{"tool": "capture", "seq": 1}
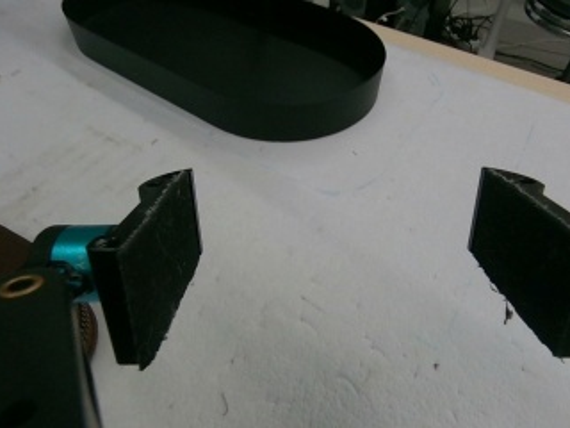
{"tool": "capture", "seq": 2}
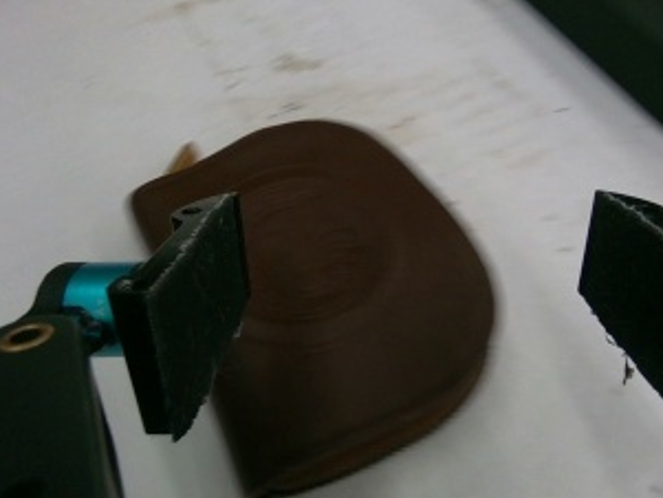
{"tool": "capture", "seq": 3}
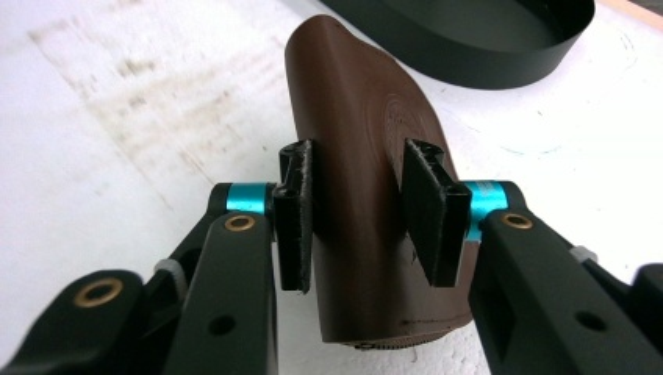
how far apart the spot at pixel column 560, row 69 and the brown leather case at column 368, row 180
214 mm.
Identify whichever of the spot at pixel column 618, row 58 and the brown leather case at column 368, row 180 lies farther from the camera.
The spot at pixel column 618, row 58.
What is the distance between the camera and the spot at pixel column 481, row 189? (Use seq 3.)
87 mm.
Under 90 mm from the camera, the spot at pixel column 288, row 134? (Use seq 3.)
Nope.
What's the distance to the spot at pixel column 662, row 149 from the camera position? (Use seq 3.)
202 mm.
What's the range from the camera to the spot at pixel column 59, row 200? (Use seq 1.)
225 mm.
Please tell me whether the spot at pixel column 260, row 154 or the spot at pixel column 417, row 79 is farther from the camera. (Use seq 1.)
The spot at pixel column 417, row 79.
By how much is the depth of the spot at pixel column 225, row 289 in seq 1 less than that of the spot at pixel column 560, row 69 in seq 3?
49 mm.
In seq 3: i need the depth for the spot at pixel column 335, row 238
100 mm.
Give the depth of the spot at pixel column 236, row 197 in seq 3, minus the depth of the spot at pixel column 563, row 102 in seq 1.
-211 mm.
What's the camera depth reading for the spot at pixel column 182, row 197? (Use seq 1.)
102 mm.
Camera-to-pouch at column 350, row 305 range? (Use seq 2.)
146 mm.
